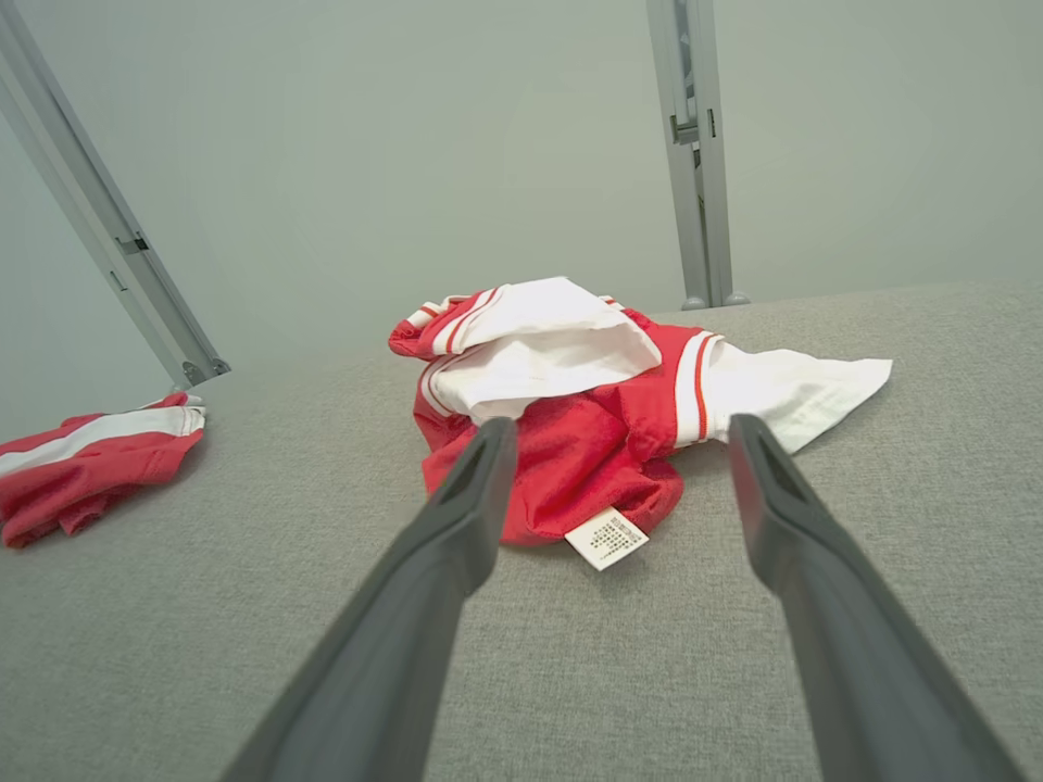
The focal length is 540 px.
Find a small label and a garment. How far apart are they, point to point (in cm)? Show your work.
Small label: at (605, 539), depth ≈ 23.7 cm
Garment: at (600, 432), depth ≈ 27.8 cm
Gap in the image plane ≈ 4.4 cm
Depth gap = 27.8 - 23.7 = 4.1 cm
Distance = sqrt(gap in the image plane^2 + depth gap^2) = sqrt(4.4^2 + 4.1^2) = 6.0 cm
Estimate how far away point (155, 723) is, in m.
0.234
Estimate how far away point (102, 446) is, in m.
0.397
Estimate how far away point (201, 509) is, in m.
0.355
